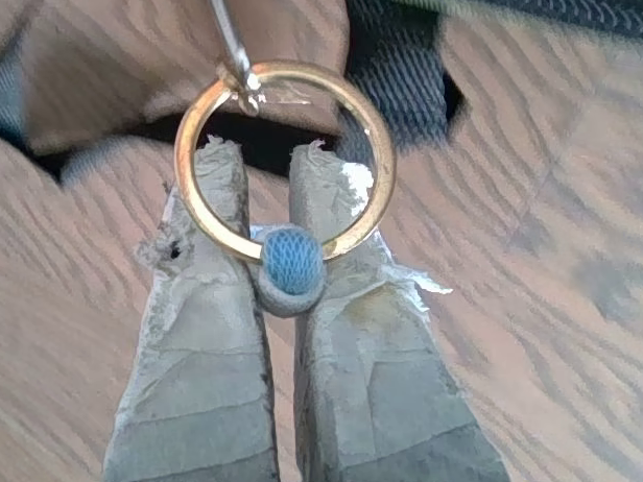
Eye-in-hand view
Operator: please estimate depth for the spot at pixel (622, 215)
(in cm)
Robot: 27 centimetres
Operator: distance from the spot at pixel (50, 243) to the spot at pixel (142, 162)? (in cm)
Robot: 8 centimetres
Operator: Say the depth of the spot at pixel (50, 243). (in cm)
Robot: 35 centimetres
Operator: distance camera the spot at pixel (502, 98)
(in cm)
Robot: 26 centimetres
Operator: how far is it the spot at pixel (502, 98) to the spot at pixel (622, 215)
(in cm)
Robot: 6 centimetres
